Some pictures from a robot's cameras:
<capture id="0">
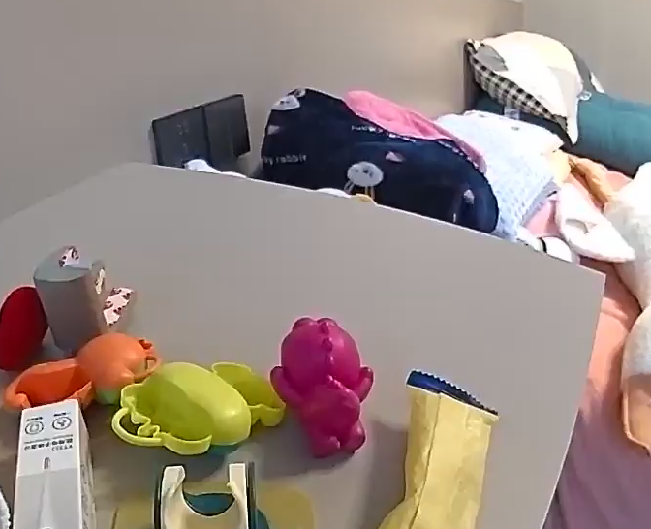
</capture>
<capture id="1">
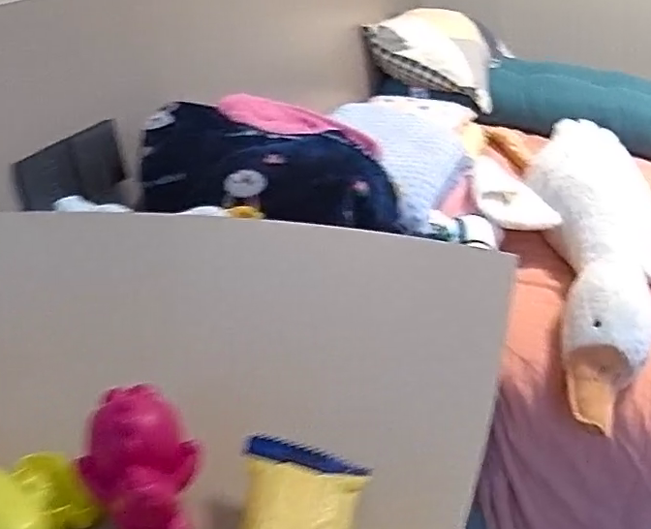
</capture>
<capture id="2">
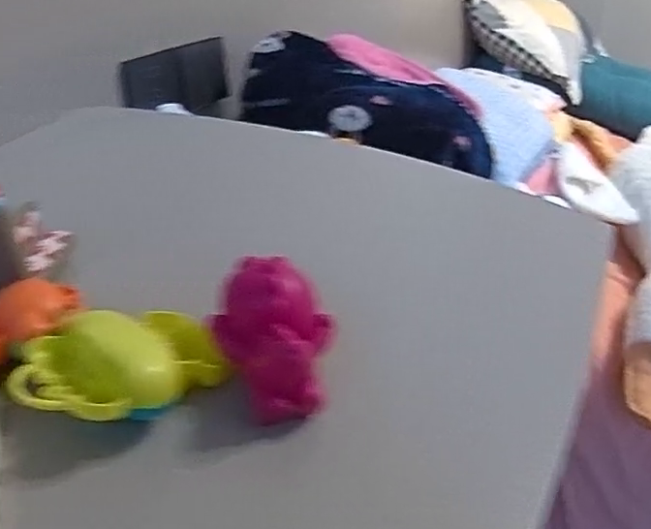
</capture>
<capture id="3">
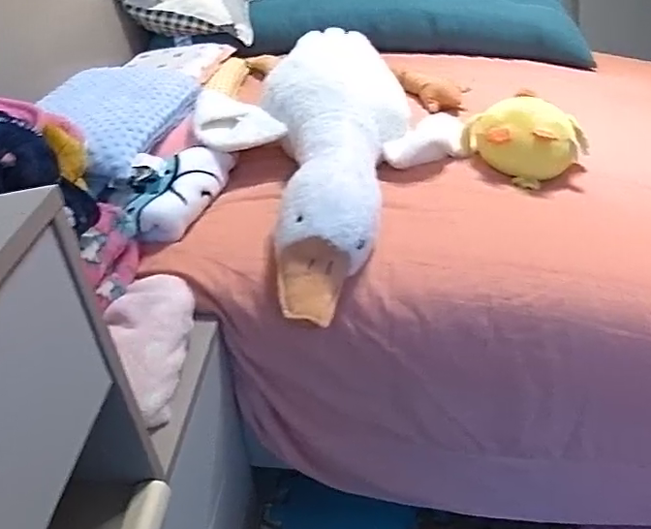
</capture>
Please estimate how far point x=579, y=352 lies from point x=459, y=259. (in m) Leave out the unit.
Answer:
0.203
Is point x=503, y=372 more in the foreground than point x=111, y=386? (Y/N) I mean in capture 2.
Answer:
N
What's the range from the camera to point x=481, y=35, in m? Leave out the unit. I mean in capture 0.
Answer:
1.957
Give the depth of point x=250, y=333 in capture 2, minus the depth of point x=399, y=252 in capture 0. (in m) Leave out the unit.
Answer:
-0.235
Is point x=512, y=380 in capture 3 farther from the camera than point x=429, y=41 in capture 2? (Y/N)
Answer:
N
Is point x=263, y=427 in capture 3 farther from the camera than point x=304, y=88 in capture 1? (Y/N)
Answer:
N
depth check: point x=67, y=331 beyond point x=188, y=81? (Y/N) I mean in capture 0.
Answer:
N
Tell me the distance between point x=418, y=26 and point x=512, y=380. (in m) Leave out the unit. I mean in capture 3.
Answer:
1.332
